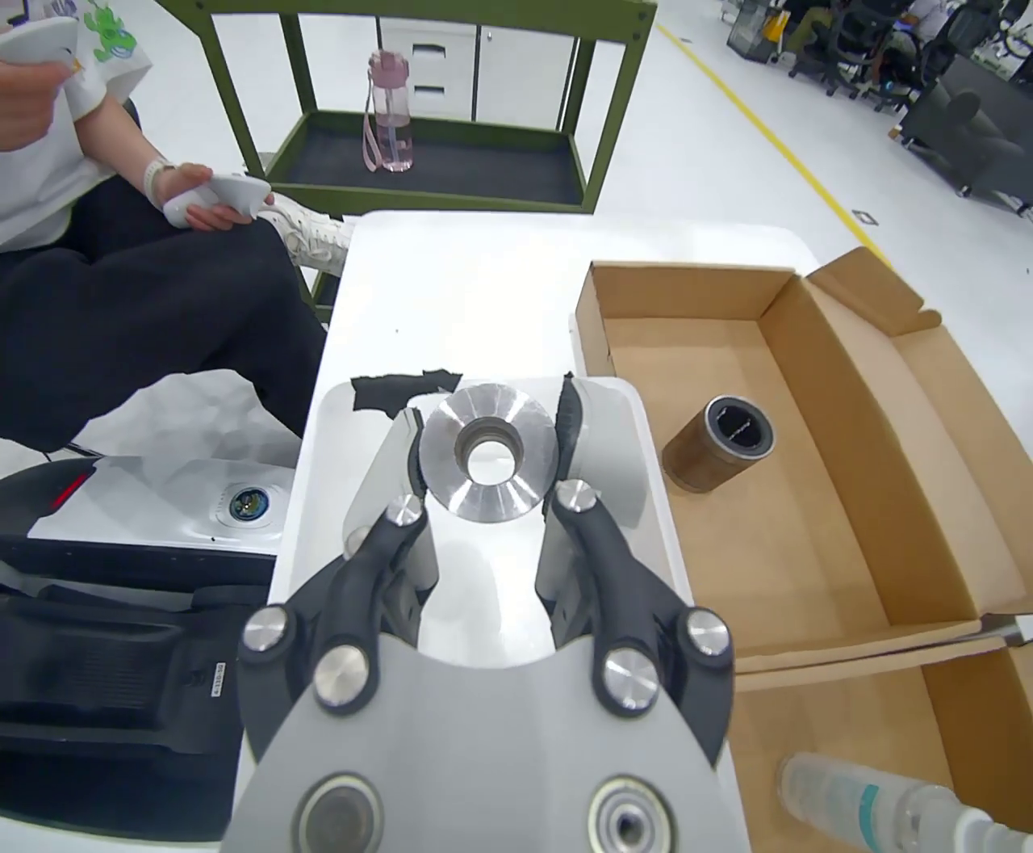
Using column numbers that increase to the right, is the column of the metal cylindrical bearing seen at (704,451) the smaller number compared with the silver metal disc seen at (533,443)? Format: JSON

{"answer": "no"}

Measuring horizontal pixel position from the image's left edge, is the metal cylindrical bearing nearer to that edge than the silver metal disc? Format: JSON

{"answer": "no"}

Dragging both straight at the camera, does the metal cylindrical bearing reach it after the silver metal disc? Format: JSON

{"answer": "yes"}

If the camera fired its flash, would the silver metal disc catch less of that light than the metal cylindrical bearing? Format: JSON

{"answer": "no"}

